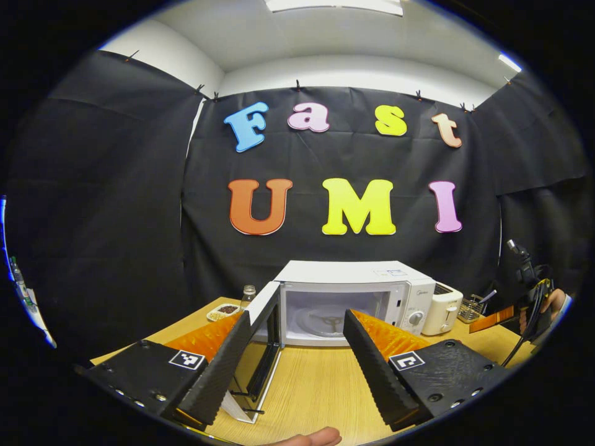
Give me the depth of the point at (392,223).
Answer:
Roughly 80.4 centimetres.
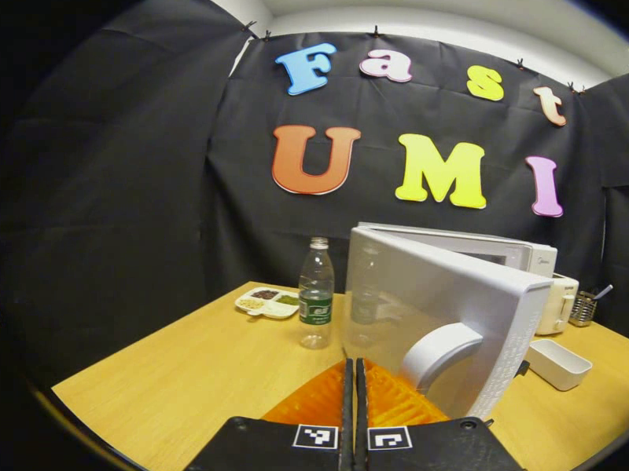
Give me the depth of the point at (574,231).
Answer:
Roughly 59.5 centimetres.
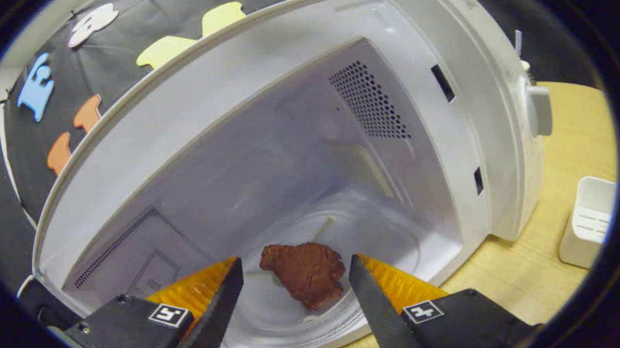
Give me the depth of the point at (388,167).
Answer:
Roughly 17.4 centimetres.
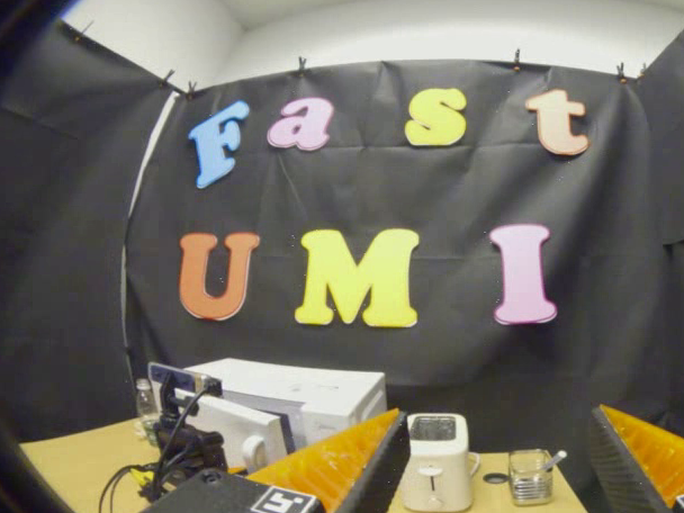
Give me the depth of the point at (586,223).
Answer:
Roughly 83.1 centimetres.
